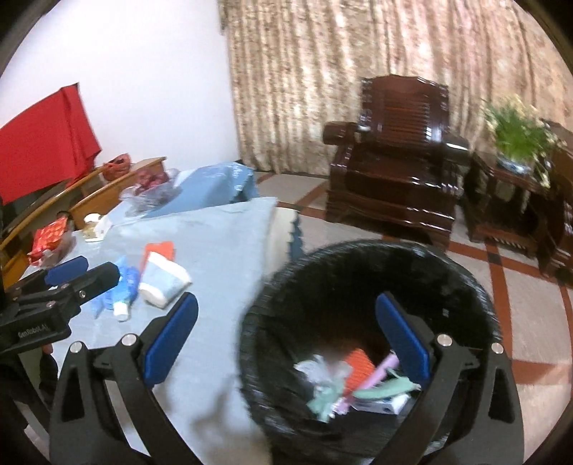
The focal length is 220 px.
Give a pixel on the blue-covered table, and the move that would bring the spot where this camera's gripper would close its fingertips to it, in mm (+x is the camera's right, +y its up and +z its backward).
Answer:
(222,242), offset (-134, 20, -310)

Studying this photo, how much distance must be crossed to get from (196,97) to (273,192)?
133.6cm

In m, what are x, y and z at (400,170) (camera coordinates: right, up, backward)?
(0.674, 0.384, -1.146)

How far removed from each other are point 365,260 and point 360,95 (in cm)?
176.4

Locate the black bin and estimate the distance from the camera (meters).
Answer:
(466, 287), 0.234 meters

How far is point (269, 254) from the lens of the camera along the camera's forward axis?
0.399m

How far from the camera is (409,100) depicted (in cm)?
121.5

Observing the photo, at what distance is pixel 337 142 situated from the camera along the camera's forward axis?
3.798ft

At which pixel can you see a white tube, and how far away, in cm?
(162, 278), 30.9 cm

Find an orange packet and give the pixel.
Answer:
(159,251)

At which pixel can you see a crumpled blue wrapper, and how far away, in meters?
(123, 283), 0.318 meters

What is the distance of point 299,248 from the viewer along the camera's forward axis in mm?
606

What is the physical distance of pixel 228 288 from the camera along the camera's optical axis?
1.055 ft

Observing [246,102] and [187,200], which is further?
[246,102]

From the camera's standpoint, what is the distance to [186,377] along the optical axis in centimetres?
20.7

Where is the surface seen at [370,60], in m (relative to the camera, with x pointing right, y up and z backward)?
(0.675, 1.418, -1.268)

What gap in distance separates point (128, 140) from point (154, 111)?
1.235ft

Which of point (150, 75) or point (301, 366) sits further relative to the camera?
point (150, 75)

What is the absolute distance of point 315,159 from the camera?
213.3cm

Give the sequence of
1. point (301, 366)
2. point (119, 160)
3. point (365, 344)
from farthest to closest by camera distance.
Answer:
point (119, 160) > point (365, 344) > point (301, 366)

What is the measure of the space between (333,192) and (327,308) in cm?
103.7

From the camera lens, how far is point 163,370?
0.063m
